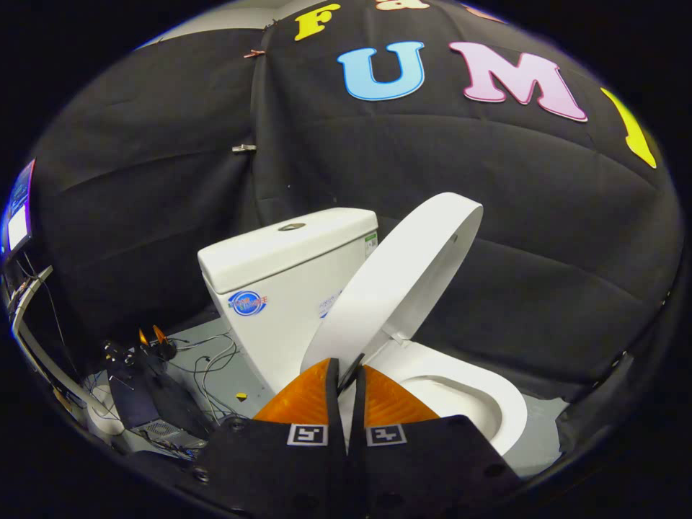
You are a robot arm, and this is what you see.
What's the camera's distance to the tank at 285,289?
33.8 cm
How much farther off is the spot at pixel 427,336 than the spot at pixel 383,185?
12.9 cm
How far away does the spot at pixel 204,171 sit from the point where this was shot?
78.4 cm
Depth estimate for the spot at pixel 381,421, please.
7.4 cm
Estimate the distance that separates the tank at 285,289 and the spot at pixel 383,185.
51.4 cm
